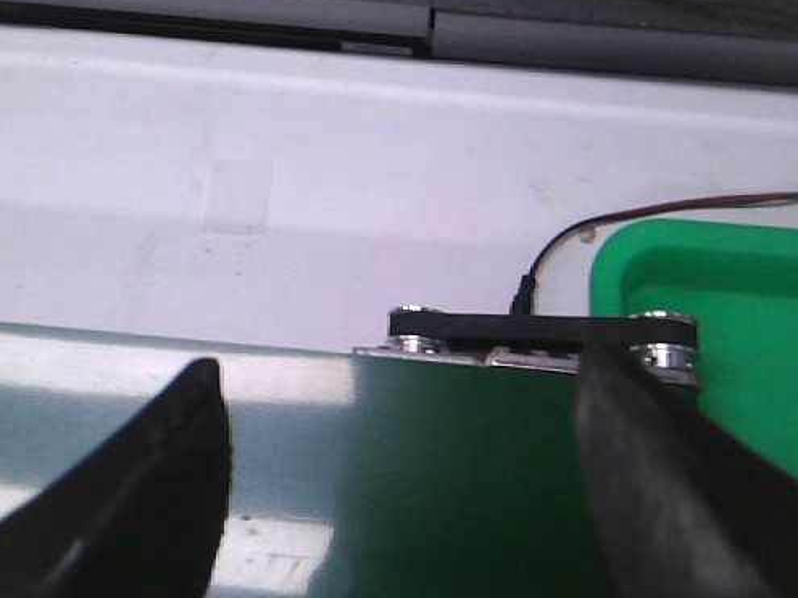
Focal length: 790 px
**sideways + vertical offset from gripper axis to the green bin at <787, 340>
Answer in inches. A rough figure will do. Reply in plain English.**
Aligning the claw with the green bin at <787, 340> in gripper coordinates takes 7 in to the right and 5 in down.

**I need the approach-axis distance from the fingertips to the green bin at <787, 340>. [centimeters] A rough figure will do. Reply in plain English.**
Counting only the direction the gripper points, the green bin at <787, 340> is ahead of the jaw tips by 22 cm.

